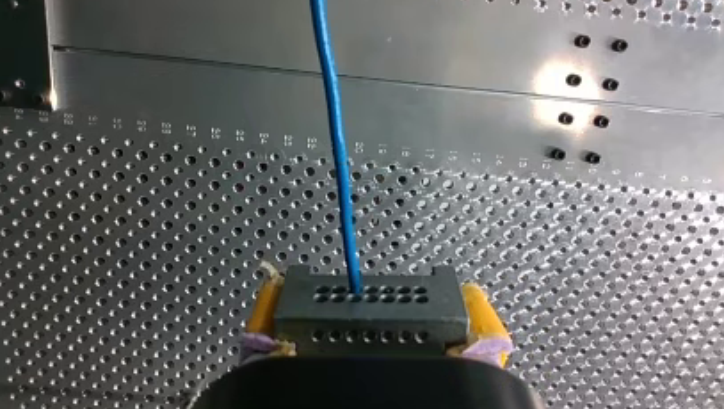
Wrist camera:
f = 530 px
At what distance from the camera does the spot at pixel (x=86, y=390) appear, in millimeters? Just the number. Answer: 520
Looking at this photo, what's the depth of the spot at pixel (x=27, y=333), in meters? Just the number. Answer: 0.499
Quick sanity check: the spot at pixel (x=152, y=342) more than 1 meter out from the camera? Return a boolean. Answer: False
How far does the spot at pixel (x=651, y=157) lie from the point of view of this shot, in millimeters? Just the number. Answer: 453
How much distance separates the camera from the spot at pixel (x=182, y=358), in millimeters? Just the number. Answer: 510
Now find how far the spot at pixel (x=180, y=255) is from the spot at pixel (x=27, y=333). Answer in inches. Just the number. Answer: 6.6
